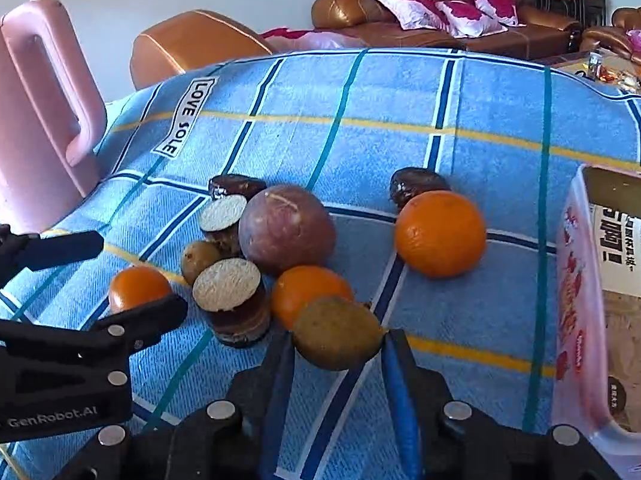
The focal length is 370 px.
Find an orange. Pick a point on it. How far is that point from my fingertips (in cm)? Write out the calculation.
Where the fingertips would meet: pixel (337, 346), depth: about 12.9 cm
Orange: pixel (441, 231), depth: about 16.9 cm
Ahead = object depth - fingertip depth = 16.9 - 12.9 = 4.0 cm
Right of the fingertips: about 5.0 cm
Down from the fingertips: about -4.3 cm
Total distance = sqrt(ahead^2 + right^2 + down^2) = sqrt(4.0^2 + 5.0^2 + (-4.3)^2) = 7.7 cm
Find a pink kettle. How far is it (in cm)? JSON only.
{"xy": [52, 155], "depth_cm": 26.7}
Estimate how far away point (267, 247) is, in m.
0.17
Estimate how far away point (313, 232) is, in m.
0.17
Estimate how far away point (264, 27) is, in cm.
203.9
